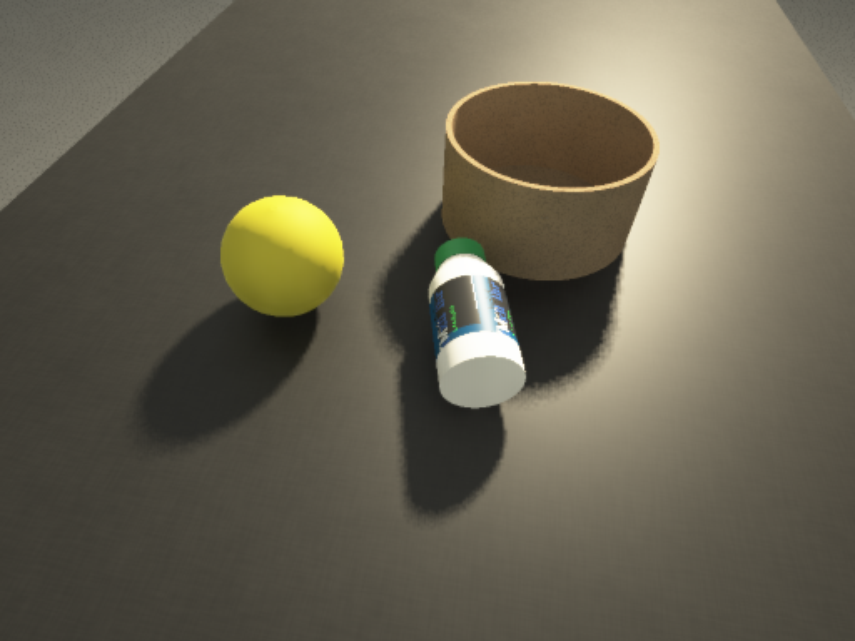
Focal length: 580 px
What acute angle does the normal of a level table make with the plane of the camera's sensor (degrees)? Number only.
47
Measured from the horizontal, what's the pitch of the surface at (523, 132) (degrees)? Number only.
89
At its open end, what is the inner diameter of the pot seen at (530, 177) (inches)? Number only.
5
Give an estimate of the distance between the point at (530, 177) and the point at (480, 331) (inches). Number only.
8
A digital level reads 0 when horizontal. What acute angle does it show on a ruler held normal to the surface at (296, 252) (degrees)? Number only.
41
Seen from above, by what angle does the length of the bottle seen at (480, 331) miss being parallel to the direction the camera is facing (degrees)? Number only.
7
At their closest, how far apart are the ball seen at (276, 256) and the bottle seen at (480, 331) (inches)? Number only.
2
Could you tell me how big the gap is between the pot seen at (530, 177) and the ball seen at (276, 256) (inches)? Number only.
3
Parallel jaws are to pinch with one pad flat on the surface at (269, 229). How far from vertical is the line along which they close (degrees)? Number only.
24
